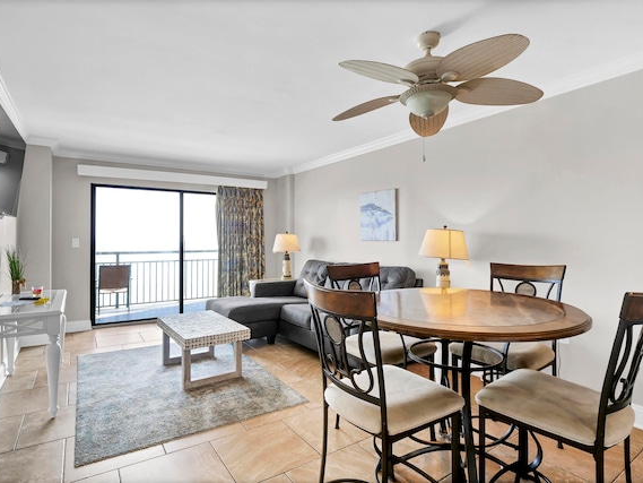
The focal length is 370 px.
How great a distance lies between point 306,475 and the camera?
1926 mm

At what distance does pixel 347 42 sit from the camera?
2209mm

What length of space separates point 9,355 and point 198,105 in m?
2.78

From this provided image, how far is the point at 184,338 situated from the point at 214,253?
3.66 m

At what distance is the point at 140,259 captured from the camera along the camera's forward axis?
585 cm

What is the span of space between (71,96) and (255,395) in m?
2.86

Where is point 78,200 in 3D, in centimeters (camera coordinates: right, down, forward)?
(-327, -55, 484)

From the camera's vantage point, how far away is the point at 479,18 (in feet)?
6.54

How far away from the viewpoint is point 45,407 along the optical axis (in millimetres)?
2614

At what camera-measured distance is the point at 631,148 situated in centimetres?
254

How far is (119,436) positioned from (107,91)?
2.52 metres

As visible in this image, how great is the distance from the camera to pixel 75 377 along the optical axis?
10.5 ft

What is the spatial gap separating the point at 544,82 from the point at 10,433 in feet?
14.4

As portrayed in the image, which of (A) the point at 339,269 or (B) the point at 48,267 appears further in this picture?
(B) the point at 48,267

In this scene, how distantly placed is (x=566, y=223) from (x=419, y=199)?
1448 mm

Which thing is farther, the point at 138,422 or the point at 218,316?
the point at 218,316

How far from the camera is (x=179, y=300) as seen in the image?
5856mm

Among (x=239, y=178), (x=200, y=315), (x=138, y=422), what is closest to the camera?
(x=138, y=422)

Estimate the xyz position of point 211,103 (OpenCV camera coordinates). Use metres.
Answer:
(-0.95, -1.19, 3.16)

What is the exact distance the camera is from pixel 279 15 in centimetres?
193

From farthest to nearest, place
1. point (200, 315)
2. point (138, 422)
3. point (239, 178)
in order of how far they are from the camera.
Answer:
point (239, 178)
point (200, 315)
point (138, 422)

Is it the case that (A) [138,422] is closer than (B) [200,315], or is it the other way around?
(A) [138,422]

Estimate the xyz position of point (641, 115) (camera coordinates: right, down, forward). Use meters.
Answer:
(2.10, -0.83, 2.50)
